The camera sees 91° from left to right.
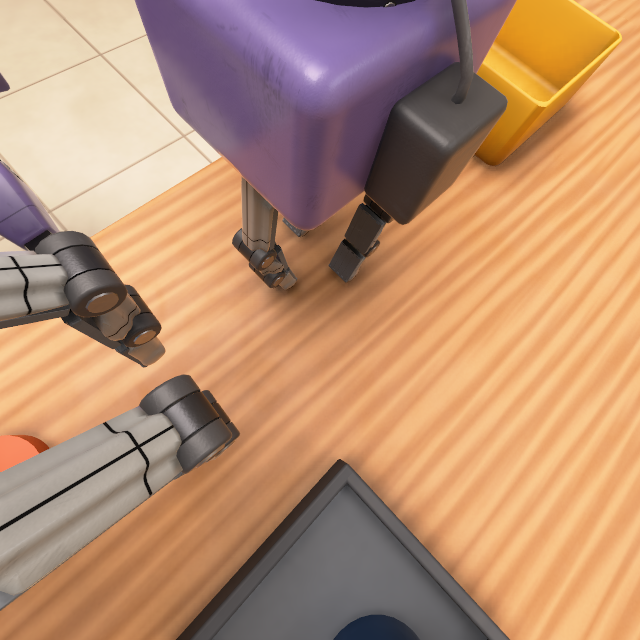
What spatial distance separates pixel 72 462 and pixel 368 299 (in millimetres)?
211

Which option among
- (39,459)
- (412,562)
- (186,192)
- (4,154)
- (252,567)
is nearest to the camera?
(39,459)

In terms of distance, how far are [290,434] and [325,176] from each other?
0.172 meters

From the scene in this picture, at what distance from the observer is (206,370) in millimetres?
219

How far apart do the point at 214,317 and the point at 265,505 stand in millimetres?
130

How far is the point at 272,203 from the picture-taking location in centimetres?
11.1

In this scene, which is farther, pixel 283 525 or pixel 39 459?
pixel 283 525

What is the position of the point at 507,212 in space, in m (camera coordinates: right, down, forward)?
(0.174, -0.100, 0.292)

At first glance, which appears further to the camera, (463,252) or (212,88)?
(463,252)

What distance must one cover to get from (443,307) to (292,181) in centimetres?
19.7

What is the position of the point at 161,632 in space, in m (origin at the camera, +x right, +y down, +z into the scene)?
(-0.087, 0.172, 0.173)

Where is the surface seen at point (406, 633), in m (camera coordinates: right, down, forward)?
(0.046, 0.167, 0.168)

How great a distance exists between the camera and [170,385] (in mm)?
81

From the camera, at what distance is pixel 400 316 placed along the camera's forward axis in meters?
0.248

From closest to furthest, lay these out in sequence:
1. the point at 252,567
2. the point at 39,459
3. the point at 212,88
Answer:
the point at 39,459 → the point at 212,88 → the point at 252,567

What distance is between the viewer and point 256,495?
0.199 metres

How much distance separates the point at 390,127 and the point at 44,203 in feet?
4.687

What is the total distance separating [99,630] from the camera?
171 millimetres

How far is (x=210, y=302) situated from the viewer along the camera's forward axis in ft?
0.768

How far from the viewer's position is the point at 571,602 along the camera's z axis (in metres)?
0.200

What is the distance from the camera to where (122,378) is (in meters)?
0.211

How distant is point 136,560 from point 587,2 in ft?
2.500

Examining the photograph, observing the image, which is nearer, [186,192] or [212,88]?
[212,88]
